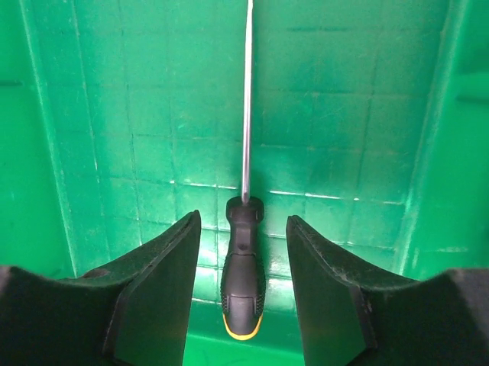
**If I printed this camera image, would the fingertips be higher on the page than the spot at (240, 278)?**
yes

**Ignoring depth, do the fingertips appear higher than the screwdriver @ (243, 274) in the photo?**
yes

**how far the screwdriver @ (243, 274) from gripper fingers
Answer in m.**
~0.033 m

